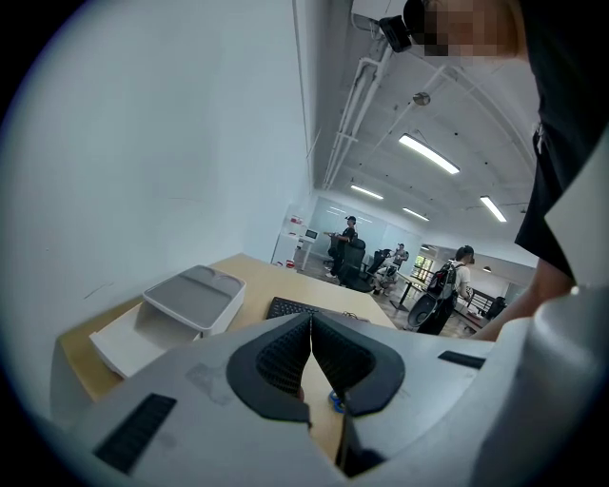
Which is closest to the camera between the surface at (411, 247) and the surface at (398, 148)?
surface at (398, 148)
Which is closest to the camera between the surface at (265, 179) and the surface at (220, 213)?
surface at (220, 213)
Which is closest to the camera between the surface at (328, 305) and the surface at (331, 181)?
surface at (328, 305)
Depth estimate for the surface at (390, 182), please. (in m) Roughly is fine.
4.3
